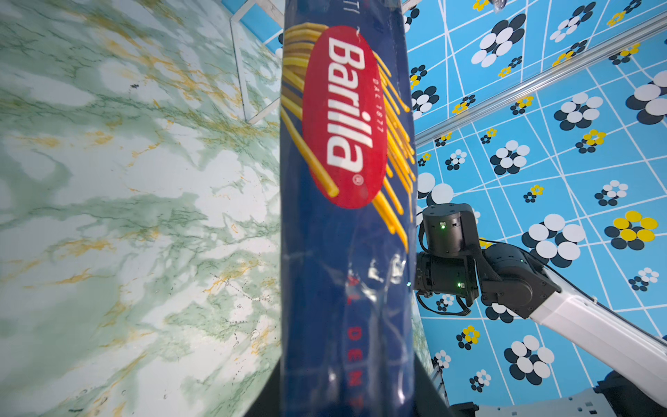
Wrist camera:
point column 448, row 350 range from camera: 0.745 meters
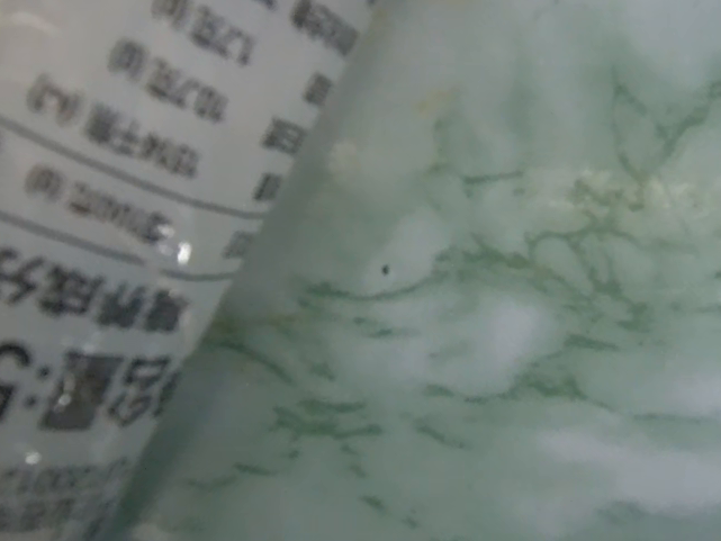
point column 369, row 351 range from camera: 0.098 meters
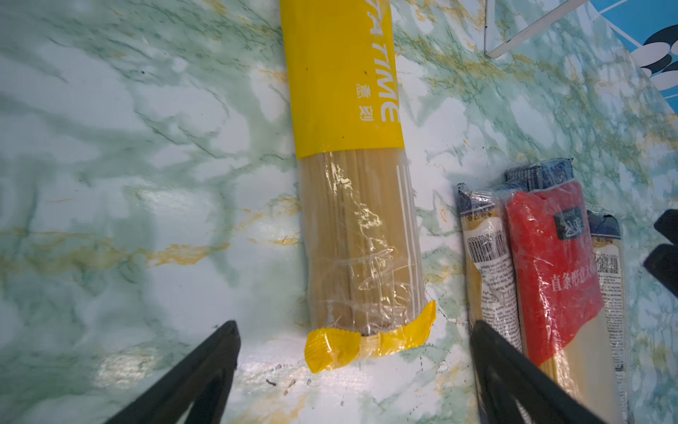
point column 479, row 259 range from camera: 0.200 meters
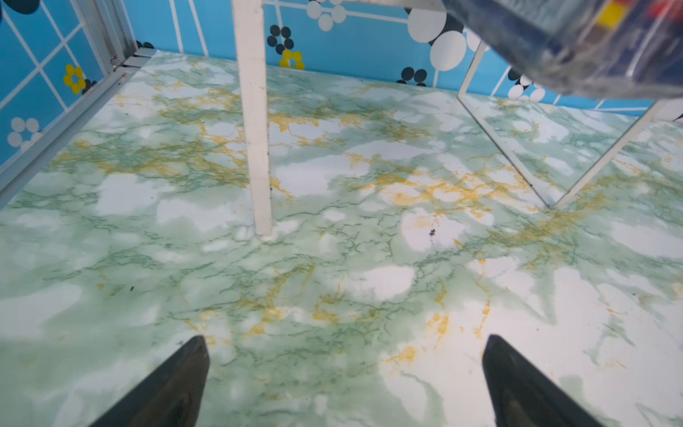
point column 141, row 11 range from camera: 0.361 meters
